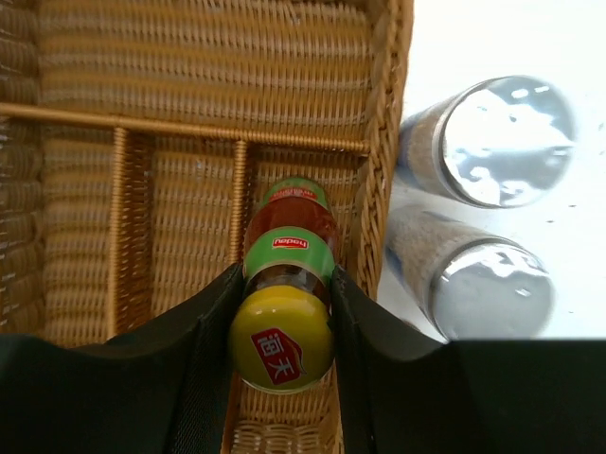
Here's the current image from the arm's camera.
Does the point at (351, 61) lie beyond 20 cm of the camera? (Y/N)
Y
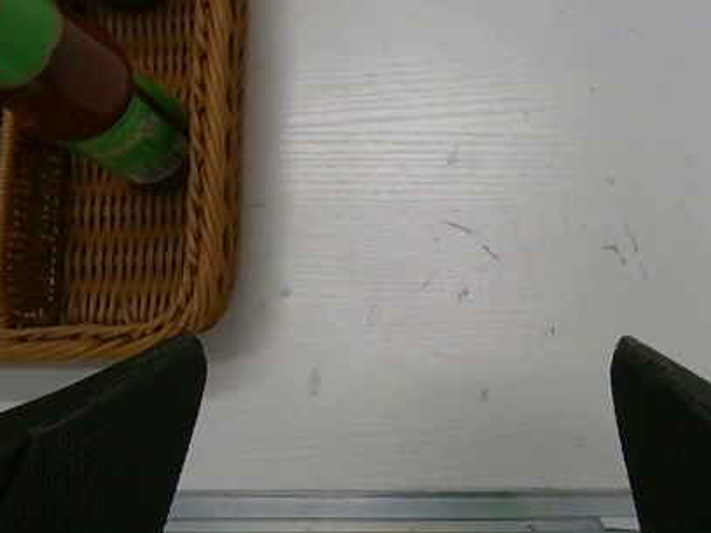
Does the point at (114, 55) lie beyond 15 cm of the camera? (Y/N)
Y
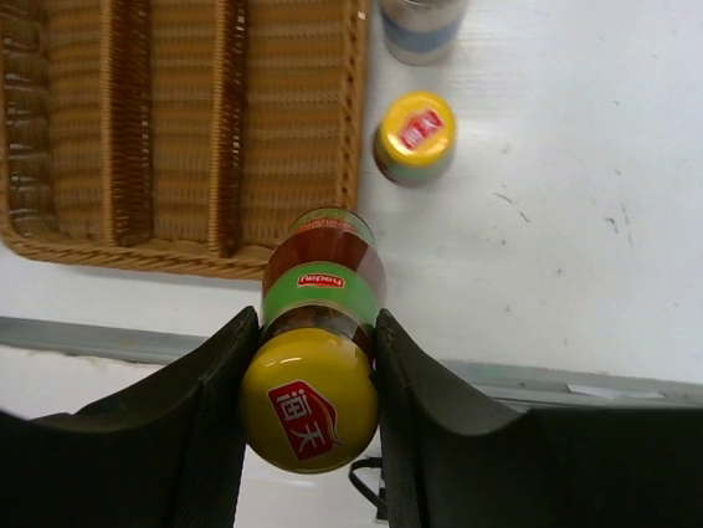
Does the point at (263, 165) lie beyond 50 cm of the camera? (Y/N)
N
